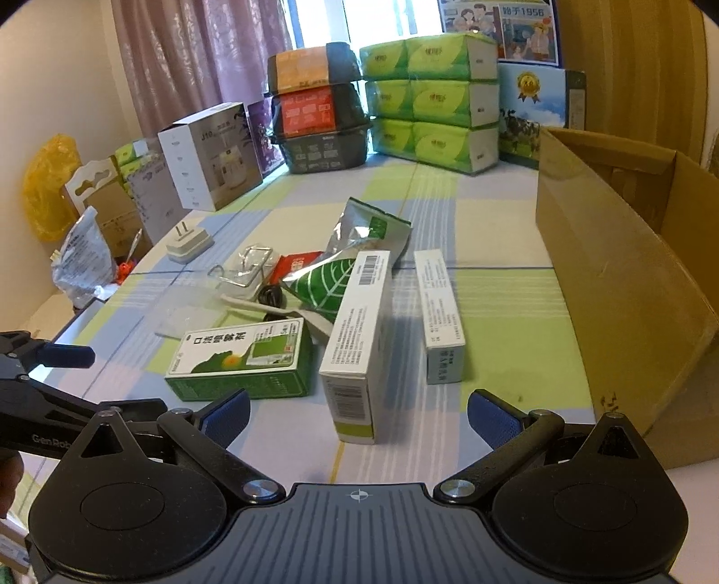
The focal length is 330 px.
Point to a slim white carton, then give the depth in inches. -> (438, 315), 9 inches
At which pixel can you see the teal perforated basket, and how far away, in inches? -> I don't see the teal perforated basket anywhere in the frame.
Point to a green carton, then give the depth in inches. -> (245, 355), 10 inches
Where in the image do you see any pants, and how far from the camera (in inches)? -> No pants in view, so I can't say.
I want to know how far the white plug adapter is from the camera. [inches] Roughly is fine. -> approx. 17 inches
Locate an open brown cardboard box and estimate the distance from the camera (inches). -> (620, 270), 6 inches
